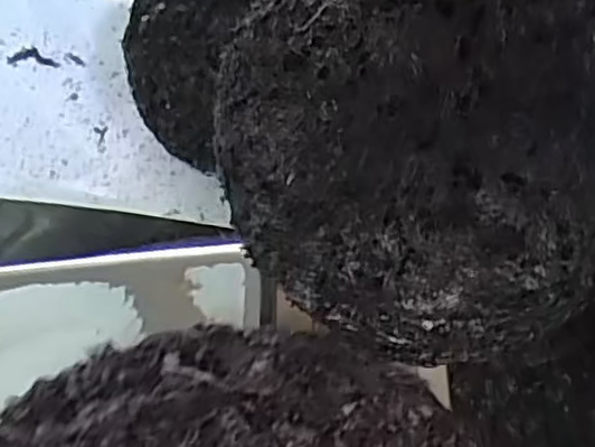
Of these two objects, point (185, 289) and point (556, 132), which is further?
point (185, 289)

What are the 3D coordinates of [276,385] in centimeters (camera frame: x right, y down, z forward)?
(-0.6, 6.2, 29.0)

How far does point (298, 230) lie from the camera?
0.335 metres

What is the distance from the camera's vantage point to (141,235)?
0.591 metres

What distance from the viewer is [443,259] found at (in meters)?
0.323

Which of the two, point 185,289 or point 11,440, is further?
point 185,289

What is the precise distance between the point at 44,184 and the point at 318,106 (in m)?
0.313

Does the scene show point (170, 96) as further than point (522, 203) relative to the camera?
Yes

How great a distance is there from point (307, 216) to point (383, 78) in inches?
2.92

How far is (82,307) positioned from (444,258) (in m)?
0.215

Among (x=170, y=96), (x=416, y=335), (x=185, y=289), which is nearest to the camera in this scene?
(x=416, y=335)

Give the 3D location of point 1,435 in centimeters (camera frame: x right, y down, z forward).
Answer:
(-9.5, 6.8, 26.9)

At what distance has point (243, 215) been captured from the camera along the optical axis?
339 millimetres

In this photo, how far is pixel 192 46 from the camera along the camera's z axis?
568 mm

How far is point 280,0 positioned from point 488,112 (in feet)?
0.381

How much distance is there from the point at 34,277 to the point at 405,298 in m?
0.229

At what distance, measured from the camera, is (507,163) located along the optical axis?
1.004ft

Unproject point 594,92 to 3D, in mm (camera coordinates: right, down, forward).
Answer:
(135, -59, 291)

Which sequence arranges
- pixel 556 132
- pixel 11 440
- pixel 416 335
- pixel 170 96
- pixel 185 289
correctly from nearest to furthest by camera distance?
pixel 11 440, pixel 556 132, pixel 416 335, pixel 185 289, pixel 170 96

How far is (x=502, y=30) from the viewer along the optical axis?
29.6cm

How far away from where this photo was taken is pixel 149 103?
22.12 inches

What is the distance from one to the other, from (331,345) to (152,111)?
315mm

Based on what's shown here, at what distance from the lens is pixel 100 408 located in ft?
0.923
